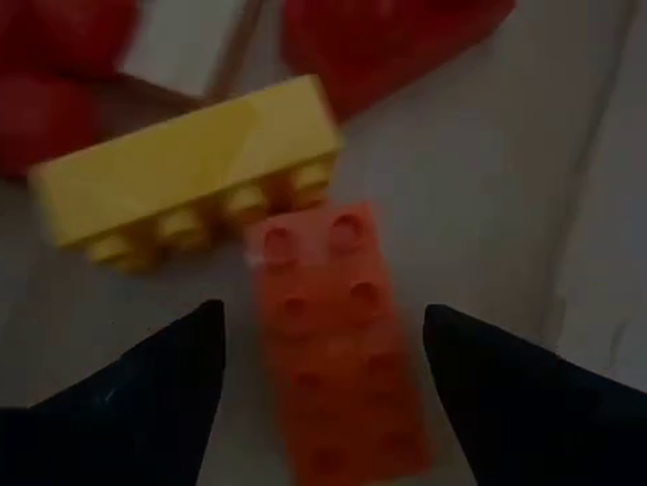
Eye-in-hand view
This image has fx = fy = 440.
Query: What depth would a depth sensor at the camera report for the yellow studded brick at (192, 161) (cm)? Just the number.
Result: 8.9
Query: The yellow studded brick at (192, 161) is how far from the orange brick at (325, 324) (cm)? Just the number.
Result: 4.5
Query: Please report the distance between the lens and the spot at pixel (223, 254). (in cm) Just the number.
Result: 12.1
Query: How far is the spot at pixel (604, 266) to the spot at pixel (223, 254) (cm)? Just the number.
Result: 11.0
